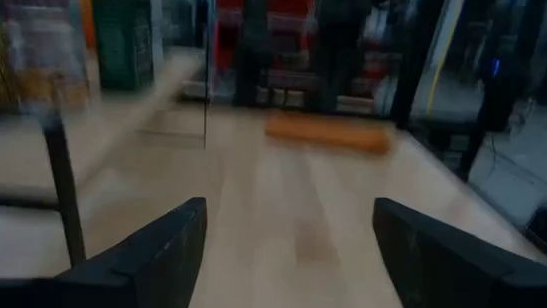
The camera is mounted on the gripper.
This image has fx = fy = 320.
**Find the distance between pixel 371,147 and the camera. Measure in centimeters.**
60.9 cm

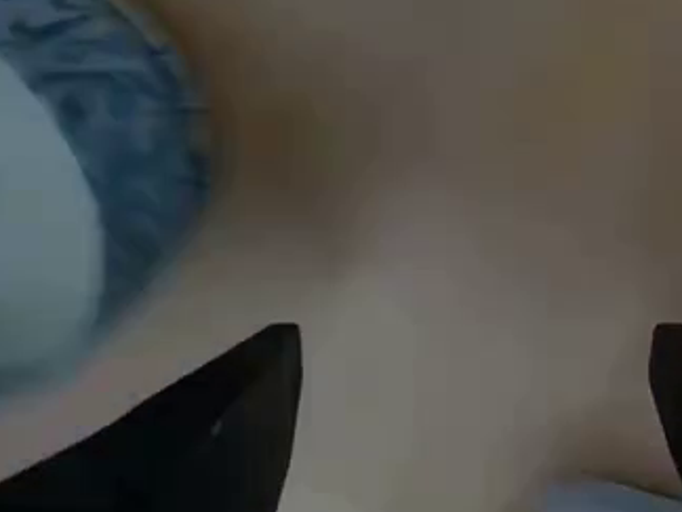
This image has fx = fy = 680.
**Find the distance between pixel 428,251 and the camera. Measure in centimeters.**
11.9 cm

